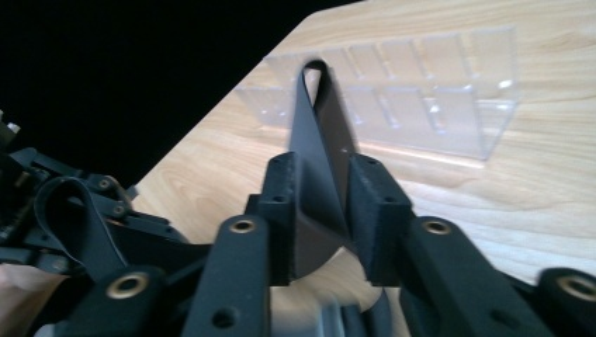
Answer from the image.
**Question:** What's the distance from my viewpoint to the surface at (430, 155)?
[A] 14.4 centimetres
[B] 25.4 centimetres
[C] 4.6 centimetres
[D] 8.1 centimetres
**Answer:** [B]

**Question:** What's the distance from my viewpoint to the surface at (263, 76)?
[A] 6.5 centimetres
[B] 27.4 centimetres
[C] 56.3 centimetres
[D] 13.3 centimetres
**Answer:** [C]

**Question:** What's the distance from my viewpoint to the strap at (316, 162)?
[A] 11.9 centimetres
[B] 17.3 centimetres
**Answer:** [A]

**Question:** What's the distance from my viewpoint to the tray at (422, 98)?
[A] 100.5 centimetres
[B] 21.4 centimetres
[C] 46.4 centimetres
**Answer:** [B]

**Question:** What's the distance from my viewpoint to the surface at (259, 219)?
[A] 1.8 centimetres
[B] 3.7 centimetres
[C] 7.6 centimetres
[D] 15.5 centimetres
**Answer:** [C]

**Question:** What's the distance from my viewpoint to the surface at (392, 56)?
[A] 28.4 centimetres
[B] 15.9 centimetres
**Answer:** [A]

